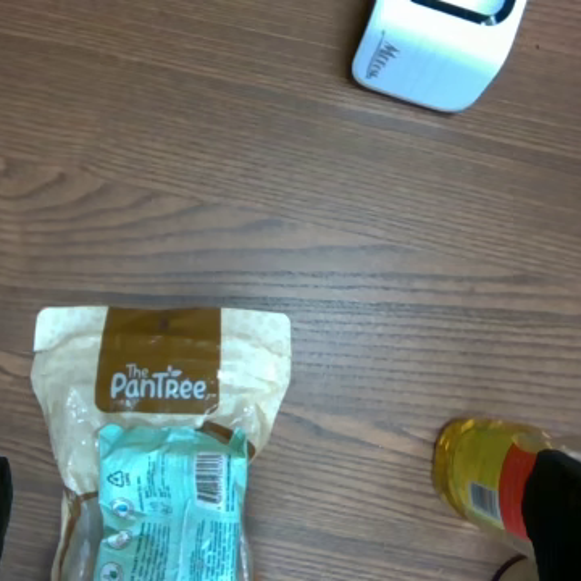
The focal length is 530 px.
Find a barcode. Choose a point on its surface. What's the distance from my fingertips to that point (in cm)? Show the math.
Where the fingertips would meet: at (251, 477), depth ~ 9.5 cm
Barcode: at (210, 465), depth ~ 27.0 cm
Ahead = object depth - fingertip depth = 27.0 - 9.5 = 17.5 cm
Right of the fingertips ~ -2.3 cm
Down from the fingertips ~ 5.6 cm
Total distance = sqrt(ahead**2 + right**2 + down**2) = sqrt(17.5**2 + (-2.3)**2 + 5.6**2) = 18.5 cm
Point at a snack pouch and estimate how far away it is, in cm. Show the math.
Location: (160, 381)
Edges: (52, 443), (265, 443)
Size in pixels = 265 - 52 = 213 px
Physical size ~ 11.9 cm
Depth = focal length * physical size / size in pixels = 530 * 11.9 / 213 = 29.6 cm
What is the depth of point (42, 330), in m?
0.317
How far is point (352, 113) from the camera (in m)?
0.373
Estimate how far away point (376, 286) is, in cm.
35.5
